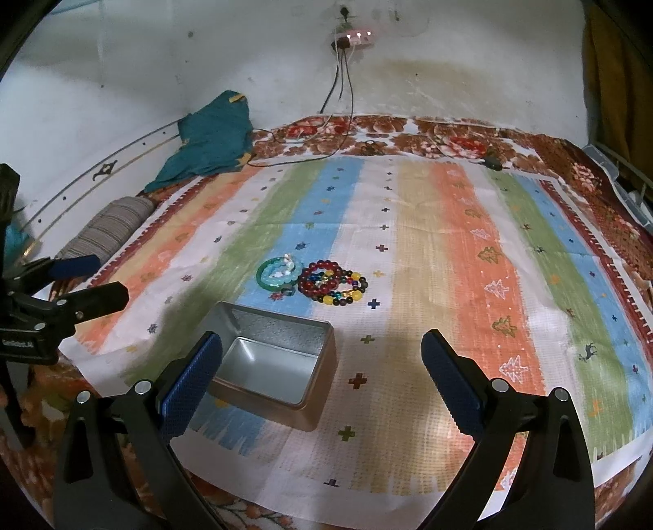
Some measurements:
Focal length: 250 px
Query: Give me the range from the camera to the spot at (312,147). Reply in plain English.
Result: It's roughly 864 millimeters from the lens.
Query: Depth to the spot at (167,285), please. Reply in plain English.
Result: It's 399 millimeters away.
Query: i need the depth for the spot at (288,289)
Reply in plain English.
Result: 371 millimeters from the camera.
